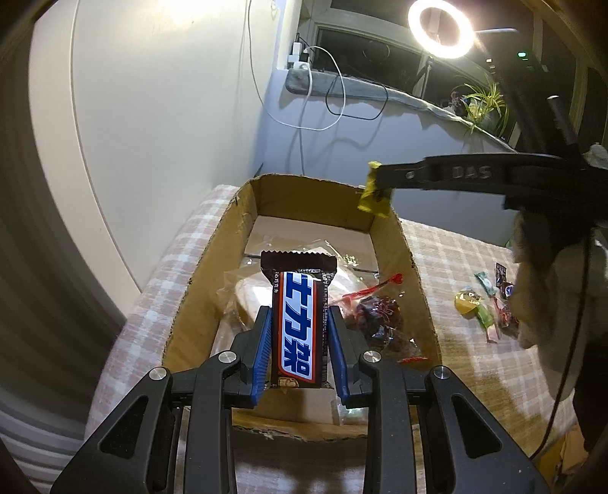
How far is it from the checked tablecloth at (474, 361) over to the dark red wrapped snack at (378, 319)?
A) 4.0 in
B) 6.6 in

B) 6.6 in

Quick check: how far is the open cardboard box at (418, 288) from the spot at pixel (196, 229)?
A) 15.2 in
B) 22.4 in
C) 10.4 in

C) 10.4 in

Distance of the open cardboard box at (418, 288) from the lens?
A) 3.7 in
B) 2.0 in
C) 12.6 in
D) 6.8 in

D) 6.8 in

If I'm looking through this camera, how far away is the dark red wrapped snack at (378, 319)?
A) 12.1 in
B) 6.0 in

B) 6.0 in

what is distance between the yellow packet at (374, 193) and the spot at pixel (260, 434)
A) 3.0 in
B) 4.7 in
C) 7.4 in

C) 7.4 in

